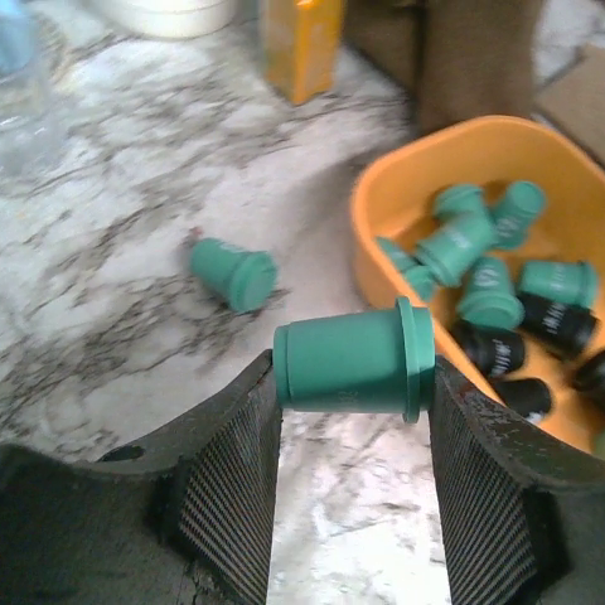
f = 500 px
gripper opening for the teal coffee capsule ... 27 mm
the teal coffee capsule compared to the marble table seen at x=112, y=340, nearer ... The teal coffee capsule
the teal coffee capsule long side ... 43 mm
